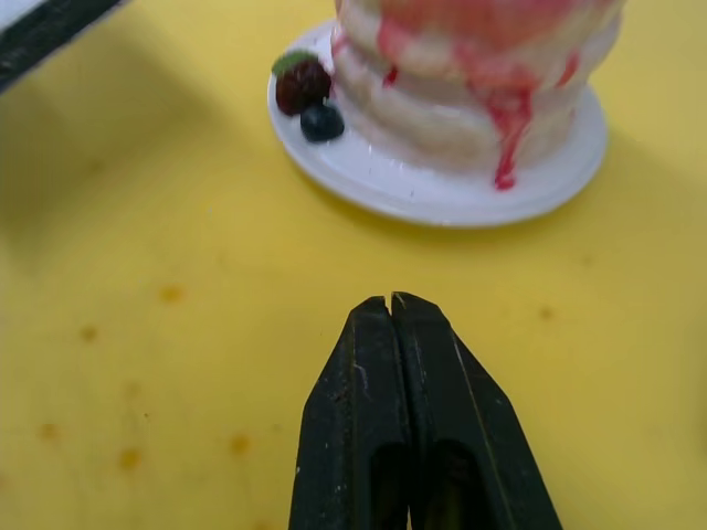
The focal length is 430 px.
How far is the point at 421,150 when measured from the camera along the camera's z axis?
129 mm

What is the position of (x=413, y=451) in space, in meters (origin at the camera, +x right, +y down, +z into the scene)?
(0.008, 0.027, 0.061)

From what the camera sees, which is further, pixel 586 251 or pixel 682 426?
pixel 586 251

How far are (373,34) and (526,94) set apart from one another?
4.4cm

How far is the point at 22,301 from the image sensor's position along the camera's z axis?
0.12 meters

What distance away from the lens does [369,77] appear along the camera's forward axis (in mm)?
125

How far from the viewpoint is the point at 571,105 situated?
0.407 feet

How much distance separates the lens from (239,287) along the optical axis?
0.12 meters

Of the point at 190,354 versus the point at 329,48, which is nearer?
the point at 190,354

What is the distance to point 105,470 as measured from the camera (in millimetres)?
97

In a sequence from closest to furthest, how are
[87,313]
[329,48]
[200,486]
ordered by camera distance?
[200,486]
[87,313]
[329,48]

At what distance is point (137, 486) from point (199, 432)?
0.055 feet

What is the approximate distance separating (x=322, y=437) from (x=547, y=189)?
4.21 inches

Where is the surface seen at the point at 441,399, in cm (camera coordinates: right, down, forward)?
(1.3, 2.0, 6.3)

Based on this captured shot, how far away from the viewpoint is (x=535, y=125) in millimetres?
121

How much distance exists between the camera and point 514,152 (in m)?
0.13

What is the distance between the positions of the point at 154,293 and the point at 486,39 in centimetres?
11.0

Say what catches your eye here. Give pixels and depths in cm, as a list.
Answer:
- white plate [442, 197]: 12.8 cm
